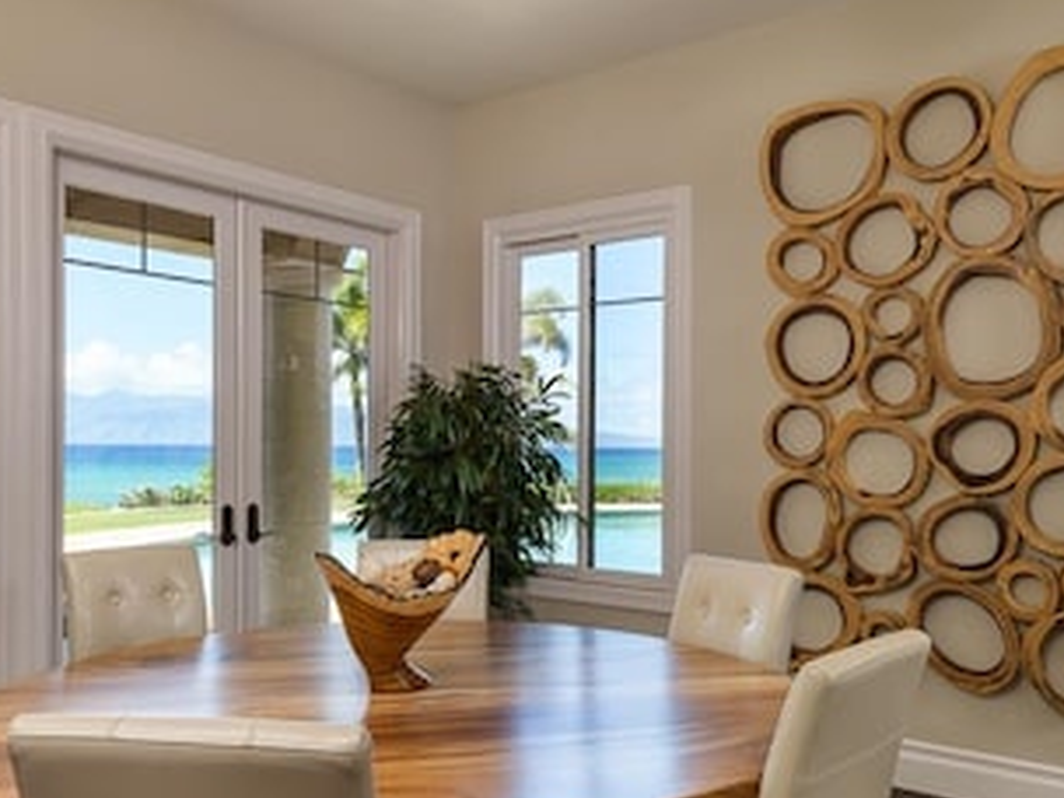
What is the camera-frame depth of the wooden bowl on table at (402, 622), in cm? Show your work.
Edge pixels: (315, 561), (472, 562)
Physical span across the view: about 30.9 cm
Span in the image = sqrt((472 - 315)^2 + (562 - 561)^2) = 157 px
Focal length: about 1040 px
Depth = focal length * physical span / span in the image = 1040 * 30.9 / 157 = 204.7 cm
